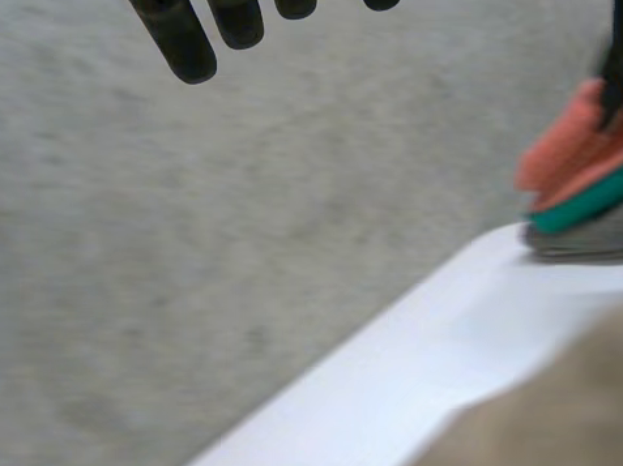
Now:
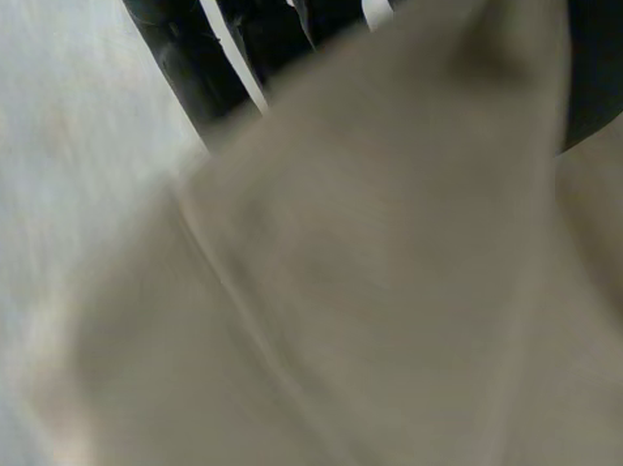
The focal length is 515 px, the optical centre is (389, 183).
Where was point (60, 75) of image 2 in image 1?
out of view
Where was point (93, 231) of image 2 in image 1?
out of view
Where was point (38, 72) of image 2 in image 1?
out of view
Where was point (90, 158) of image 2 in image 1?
out of view
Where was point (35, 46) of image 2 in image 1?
out of view
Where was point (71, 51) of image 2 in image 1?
out of view
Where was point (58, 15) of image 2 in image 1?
out of view
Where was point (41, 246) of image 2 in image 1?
out of view
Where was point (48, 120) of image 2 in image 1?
out of view
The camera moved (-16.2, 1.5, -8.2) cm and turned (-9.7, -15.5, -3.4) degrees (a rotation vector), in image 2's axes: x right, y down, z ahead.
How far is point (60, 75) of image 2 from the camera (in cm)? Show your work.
In image 1: out of view, so can't triangulate
Depth by eye ≈ 55.0 cm
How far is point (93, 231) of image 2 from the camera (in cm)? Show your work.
In image 1: out of view, so can't triangulate
Depth by eye ≈ 55.3 cm
